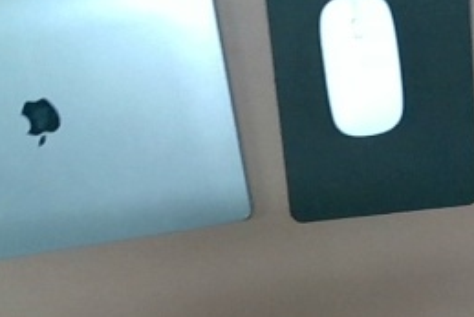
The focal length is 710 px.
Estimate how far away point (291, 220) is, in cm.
60.7
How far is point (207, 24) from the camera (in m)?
0.559
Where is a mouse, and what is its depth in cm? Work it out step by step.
Pixel: (359, 33)
Endpoints: (325, 69), (397, 60)
Size in the image = sqrt((397 - 325)^2 + (69 - 60)^2) = 73 px
Actual size ≈ 5.9 cm
Distance = focal length * actual size / size in the image = 710 * 5.9 / 73 = 57.4 cm
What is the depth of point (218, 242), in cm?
61.0
